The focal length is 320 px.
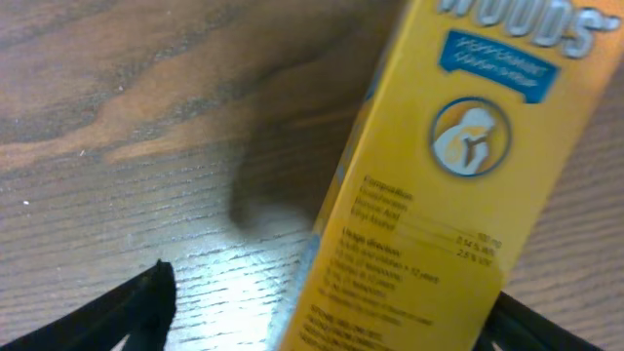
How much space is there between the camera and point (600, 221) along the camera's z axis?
0.395 ft

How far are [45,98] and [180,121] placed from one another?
2.19 inches

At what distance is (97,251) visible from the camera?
0.131 metres

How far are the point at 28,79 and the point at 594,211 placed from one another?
8.90 inches

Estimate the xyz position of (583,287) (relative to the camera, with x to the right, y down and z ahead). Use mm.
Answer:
(108, 45, 124)

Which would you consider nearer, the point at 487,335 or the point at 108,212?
the point at 487,335

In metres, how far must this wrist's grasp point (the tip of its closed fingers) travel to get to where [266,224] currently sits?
0.039

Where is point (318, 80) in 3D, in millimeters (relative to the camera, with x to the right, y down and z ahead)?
(3, -35, 119)

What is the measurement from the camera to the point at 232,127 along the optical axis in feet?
0.402

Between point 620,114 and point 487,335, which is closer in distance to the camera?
point 487,335

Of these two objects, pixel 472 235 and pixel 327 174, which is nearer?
pixel 472 235

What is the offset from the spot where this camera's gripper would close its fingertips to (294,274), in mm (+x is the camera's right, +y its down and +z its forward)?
(-6, 6, 34)

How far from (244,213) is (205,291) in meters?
0.038

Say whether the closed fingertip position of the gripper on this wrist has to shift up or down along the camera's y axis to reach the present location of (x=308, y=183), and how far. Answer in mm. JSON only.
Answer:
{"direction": "up", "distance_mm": 31}

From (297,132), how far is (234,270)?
0.204ft

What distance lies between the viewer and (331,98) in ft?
0.392

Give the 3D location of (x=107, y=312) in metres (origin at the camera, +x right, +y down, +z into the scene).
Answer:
(-0.042, 0.029, 0.065)

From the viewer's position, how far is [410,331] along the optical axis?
7.2 centimetres

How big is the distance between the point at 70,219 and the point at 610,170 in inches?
8.43

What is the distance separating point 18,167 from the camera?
129mm

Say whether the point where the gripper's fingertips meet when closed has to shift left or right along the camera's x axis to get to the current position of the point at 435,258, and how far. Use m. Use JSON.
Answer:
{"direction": "right", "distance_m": 0.028}

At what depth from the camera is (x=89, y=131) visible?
125 mm

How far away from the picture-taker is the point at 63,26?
0.121 meters

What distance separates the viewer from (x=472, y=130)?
0.221 ft

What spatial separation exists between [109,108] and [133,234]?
51 millimetres
